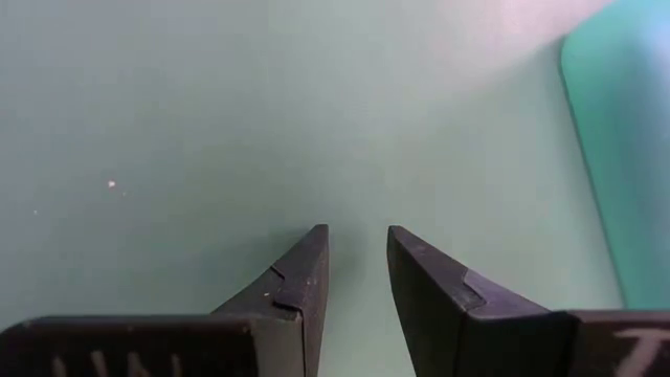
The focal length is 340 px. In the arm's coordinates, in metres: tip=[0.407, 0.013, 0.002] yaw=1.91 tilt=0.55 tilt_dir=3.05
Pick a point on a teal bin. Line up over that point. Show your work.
Teal bin: at (615, 59)
Going straight down, the gripper lands at: (361, 246)
Offset right in the picture ≈ 0.091 m
Offset up in the picture ≈ 0.069 m
Picture right, in the arm's axes = (cos(yaw), sin(yaw)) = (cos(1.91), sin(1.91)) = (-0.333, 0.943)
Picture up, in the arm's axes = (-sin(yaw), cos(yaw)) = (-0.943, -0.333)
Move = offset right * picture right + offset up * picture up = 0.091 * (-0.333, 0.943) + 0.069 * (-0.943, -0.333) = (-0.095, 0.063) m
Goal = tip + move = (0.407, 0.013) + (-0.095, 0.063) = (0.312, 0.076) m
Length of the move = sqrt((-0.095)^2 + 0.063^2) = 0.114 m
Lined up before the move (within 0.02 m)? 0.114 >= 0.02, so no
